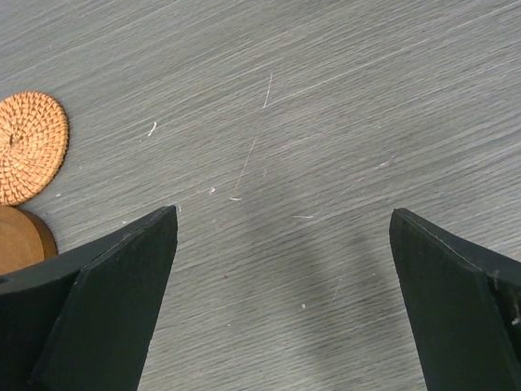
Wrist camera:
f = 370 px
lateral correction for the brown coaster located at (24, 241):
left
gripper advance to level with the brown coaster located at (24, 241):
44 mm
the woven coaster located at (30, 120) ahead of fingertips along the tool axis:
140 mm
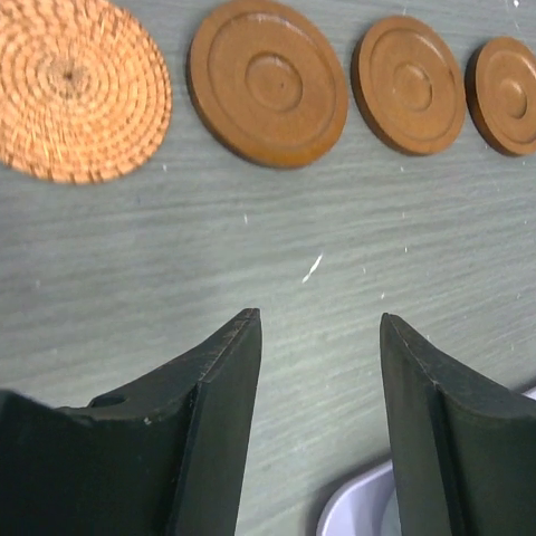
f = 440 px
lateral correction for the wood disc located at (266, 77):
left
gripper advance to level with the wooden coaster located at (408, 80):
250 mm
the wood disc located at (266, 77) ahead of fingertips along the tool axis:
192 mm
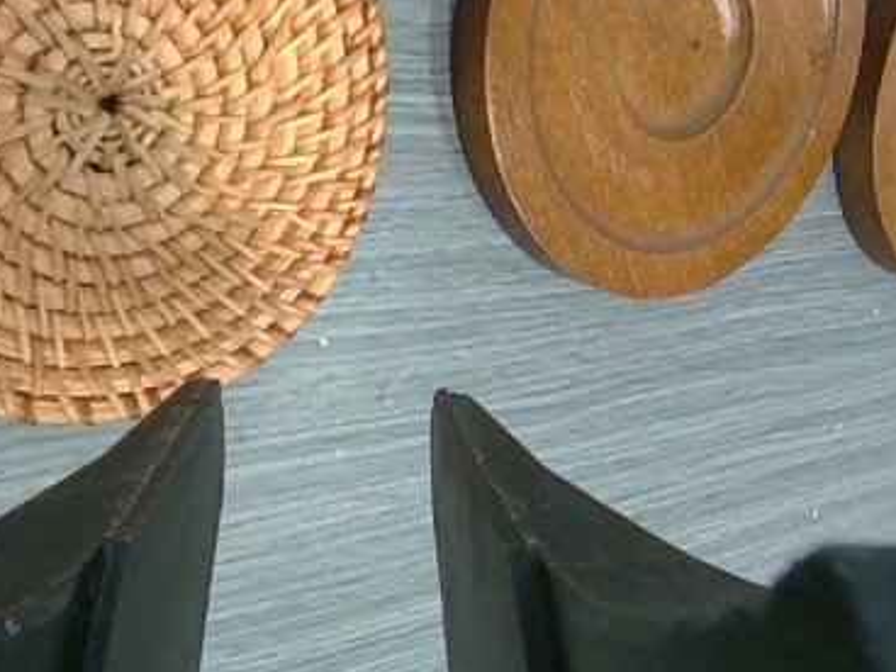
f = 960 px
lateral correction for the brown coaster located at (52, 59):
left
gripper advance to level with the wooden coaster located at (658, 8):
92 mm
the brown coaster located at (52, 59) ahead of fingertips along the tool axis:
40 mm
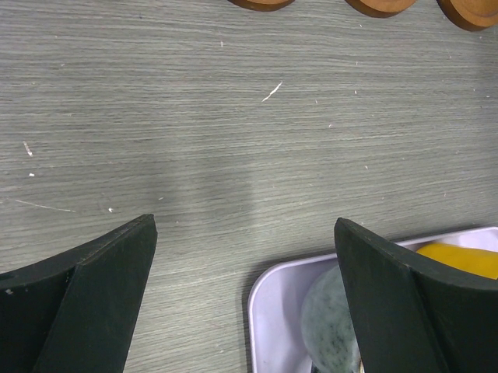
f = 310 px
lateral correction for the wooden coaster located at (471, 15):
right
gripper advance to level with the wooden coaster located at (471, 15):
252 mm
